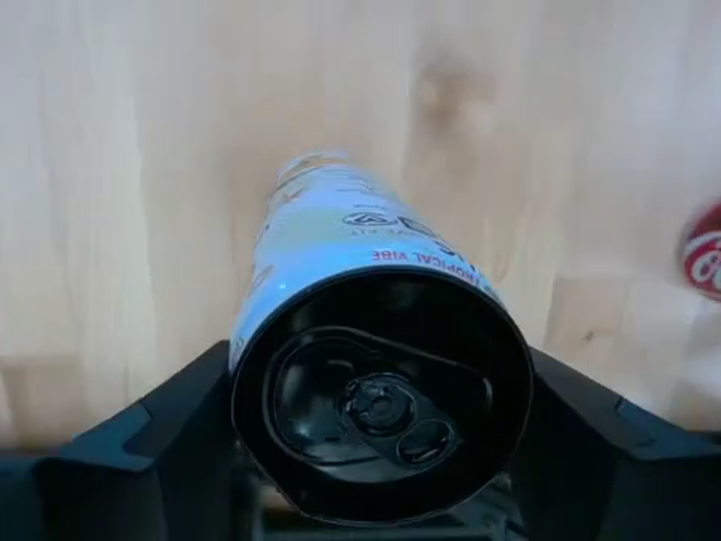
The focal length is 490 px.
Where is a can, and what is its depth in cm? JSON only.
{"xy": [382, 370], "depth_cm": 8.3}
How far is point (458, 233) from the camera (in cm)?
27.8
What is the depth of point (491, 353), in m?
0.082
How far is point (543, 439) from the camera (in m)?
0.068
